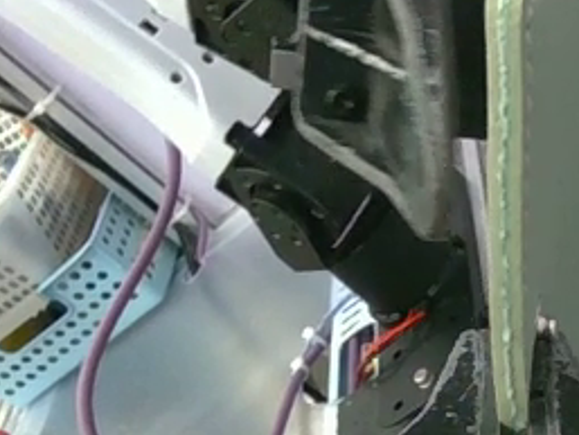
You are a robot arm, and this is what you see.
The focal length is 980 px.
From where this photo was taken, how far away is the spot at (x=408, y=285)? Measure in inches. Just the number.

21.3

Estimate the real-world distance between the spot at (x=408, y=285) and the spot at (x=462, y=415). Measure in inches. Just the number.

17.3

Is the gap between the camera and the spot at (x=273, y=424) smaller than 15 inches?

No.

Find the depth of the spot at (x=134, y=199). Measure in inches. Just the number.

35.4

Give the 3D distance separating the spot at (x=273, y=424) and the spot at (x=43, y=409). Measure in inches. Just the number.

14.6

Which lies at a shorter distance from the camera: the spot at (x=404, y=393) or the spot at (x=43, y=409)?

spot at (x=404, y=393)

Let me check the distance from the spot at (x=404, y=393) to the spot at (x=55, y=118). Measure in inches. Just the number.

17.9

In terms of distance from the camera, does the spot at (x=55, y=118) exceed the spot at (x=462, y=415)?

Yes.

